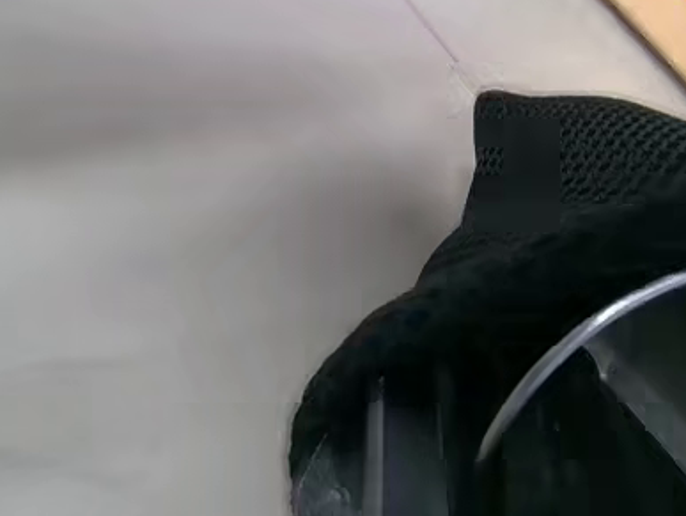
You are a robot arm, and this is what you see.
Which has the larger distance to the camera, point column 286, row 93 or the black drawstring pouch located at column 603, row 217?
point column 286, row 93
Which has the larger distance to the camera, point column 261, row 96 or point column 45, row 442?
point column 261, row 96
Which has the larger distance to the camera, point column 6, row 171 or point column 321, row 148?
point column 321, row 148
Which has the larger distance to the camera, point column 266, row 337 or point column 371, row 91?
point column 371, row 91
